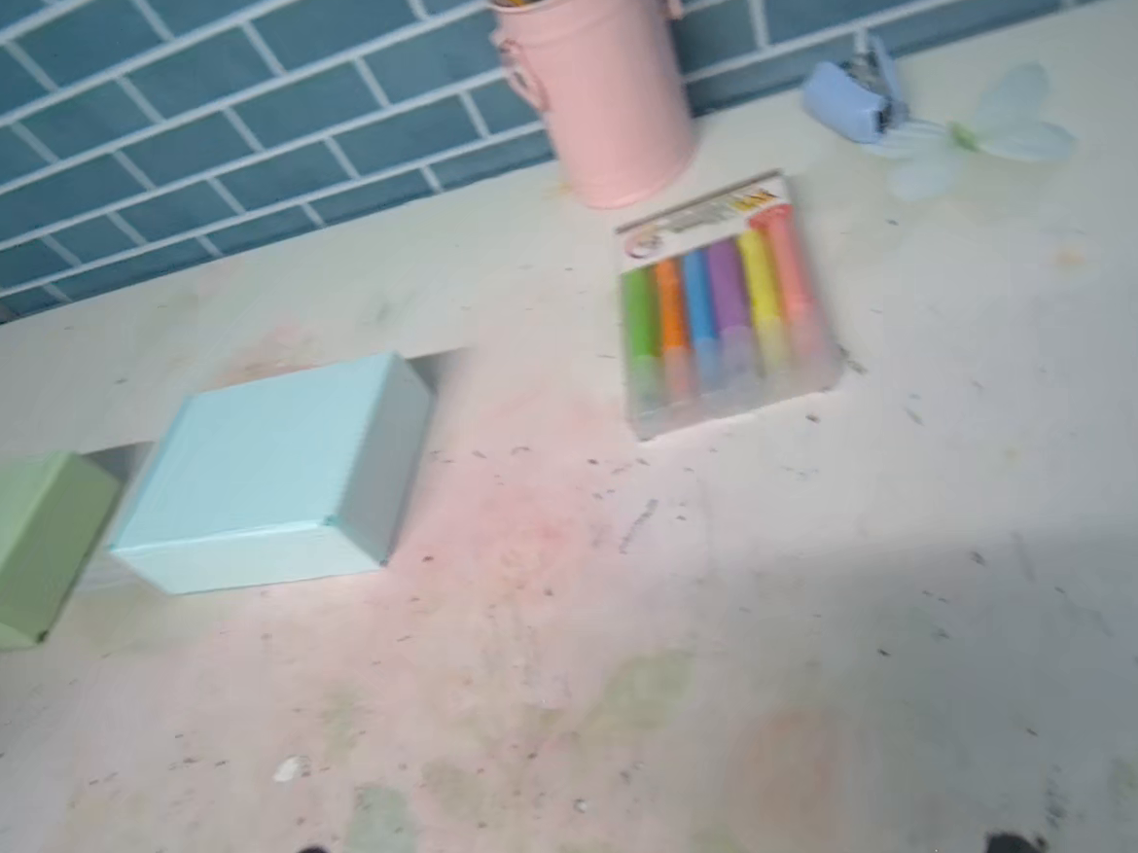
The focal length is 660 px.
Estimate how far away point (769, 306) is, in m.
0.322
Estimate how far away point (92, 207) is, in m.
0.608
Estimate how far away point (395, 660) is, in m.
0.310
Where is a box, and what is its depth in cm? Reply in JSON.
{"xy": [287, 459], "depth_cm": 34.2}
